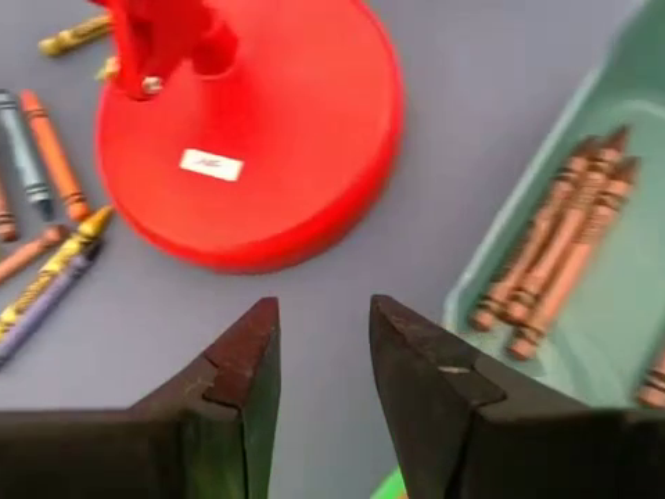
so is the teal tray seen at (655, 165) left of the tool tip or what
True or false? false
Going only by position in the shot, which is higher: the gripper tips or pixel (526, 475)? the gripper tips
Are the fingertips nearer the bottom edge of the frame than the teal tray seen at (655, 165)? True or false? true
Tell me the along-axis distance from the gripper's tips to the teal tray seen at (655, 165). 8 centimetres
